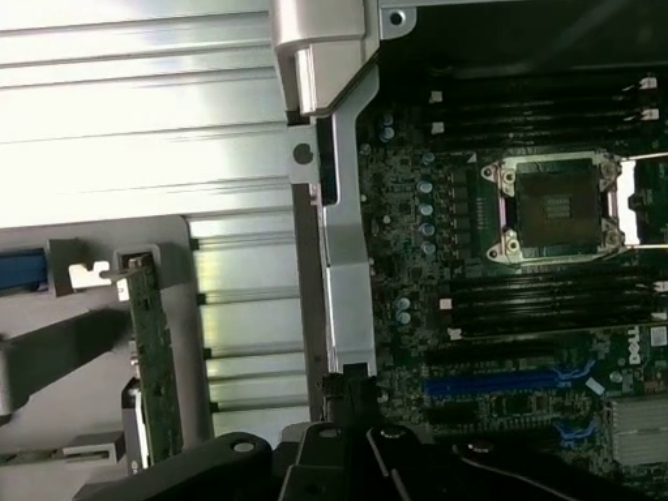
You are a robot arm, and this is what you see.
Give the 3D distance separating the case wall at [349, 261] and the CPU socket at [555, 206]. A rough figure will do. 210mm
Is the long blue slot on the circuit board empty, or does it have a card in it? The long blue slot is empty.
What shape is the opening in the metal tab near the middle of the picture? The opening is round.
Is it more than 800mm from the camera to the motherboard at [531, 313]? No
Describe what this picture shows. A dark gripper reaches in from the bottom edge over an opened Dell computer, with a green motherboard on the right, metal case parts in the middle and a small circuit board in a grey holder on the left.
